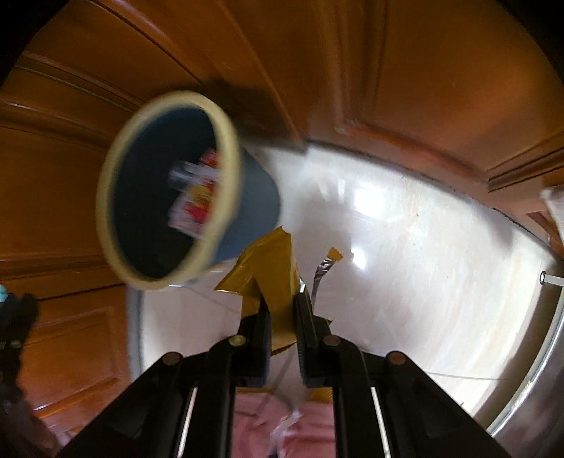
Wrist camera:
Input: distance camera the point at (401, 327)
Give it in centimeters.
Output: approximately 34.6 cm
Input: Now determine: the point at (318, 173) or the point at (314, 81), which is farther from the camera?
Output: the point at (318, 173)
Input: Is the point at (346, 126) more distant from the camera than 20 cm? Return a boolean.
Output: true
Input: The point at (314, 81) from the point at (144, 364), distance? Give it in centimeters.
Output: approximately 85.7 cm
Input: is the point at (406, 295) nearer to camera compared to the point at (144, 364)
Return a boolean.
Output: true
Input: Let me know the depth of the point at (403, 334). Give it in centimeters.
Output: approximately 34.5 cm
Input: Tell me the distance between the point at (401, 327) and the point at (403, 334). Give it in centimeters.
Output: approximately 1.8 cm
